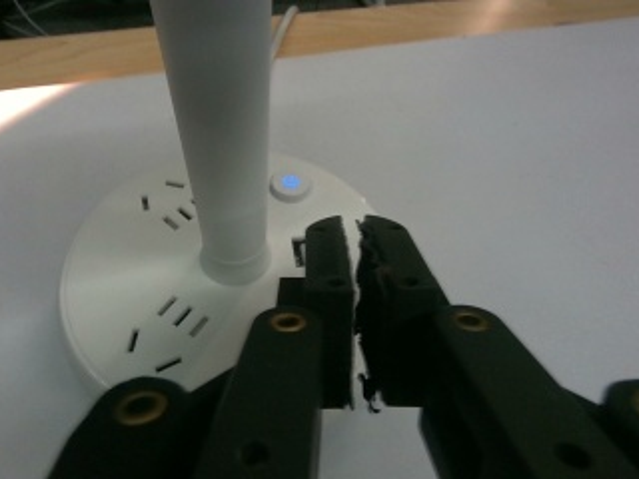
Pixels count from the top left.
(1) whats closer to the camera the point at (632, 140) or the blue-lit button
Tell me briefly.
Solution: The blue-lit button.
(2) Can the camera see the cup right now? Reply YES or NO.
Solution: NO
